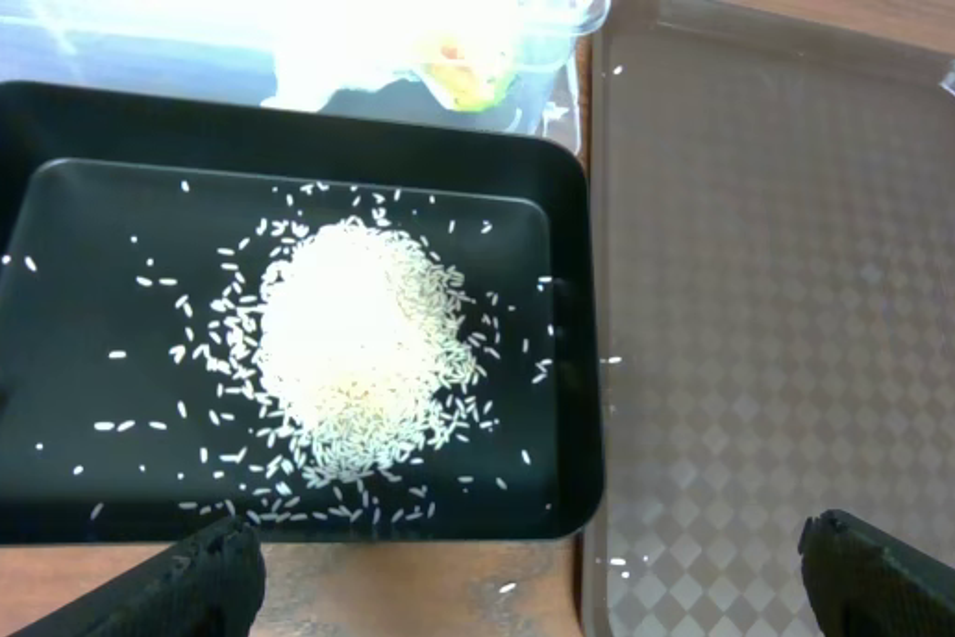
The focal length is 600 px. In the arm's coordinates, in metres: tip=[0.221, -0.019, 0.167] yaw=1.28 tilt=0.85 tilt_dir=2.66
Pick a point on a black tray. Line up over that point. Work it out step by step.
Black tray: at (89, 182)
Spot straight below the gripper: (439, 562)
Error right in the image ≈ -0.175 m
Error up in the image ≈ 0.167 m
Image right, in the arm's axes = (cos(yaw), sin(yaw)) = (cos(1.28), sin(1.28)) = (0.287, 0.958)
Image up, in the arm's axes = (-sin(yaw), cos(yaw)) = (-0.958, 0.287)
Move = error right × image right + error up × image up = -0.175 × (0.287, 0.958) + 0.167 × (-0.958, 0.287) = (-0.210, -0.120) m
New position = tip + move = (0.221, -0.019) + (-0.210, -0.120) = (0.011, -0.139) m
Distance to move = √((-0.210)² + (-0.120)²) = 0.242 m
Lined up already (within 0.02 m)? 0.242 ≥ 0.02, so no
